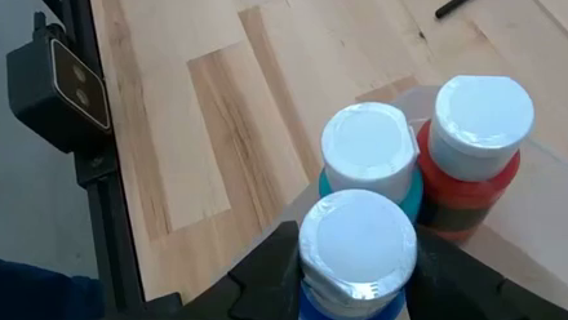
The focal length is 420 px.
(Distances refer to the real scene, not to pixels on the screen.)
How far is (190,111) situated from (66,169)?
124.0cm

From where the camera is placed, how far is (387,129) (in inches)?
4.45

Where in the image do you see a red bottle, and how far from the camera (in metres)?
[478,141], 0.111 metres

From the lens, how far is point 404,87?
24.4 centimetres

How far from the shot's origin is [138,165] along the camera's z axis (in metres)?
0.251

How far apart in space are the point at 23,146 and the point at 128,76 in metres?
1.345

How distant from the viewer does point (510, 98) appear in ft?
0.377

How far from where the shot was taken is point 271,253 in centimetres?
8.6

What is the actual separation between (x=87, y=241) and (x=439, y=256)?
1285 millimetres

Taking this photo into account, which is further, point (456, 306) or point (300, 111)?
point (300, 111)

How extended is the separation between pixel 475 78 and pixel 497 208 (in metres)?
0.105

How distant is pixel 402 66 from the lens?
0.251 m

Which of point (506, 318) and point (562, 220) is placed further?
point (562, 220)

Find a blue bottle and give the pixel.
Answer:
(351, 252)

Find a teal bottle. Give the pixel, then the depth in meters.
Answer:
[368, 156], 0.109 meters

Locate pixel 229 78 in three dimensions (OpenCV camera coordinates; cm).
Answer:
(-3.4, -5.2, 27.0)

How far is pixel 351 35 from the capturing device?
0.268 meters

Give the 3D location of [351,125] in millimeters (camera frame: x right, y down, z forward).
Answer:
(19, -9, 115)

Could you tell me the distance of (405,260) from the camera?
0.086 m

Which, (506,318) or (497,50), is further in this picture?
(497,50)
